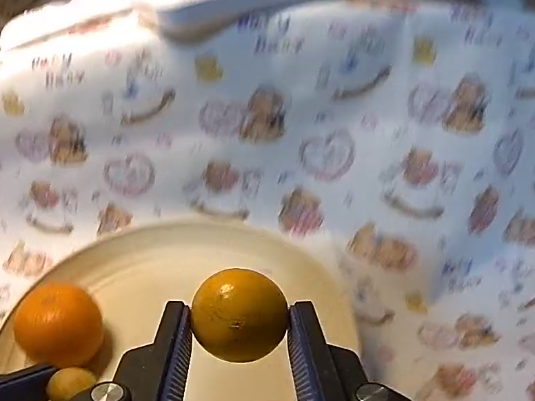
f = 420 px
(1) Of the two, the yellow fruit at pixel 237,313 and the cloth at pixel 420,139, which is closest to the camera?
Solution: The nearer one is the yellow fruit.
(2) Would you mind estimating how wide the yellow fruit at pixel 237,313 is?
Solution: Best guess: 2.7 cm.
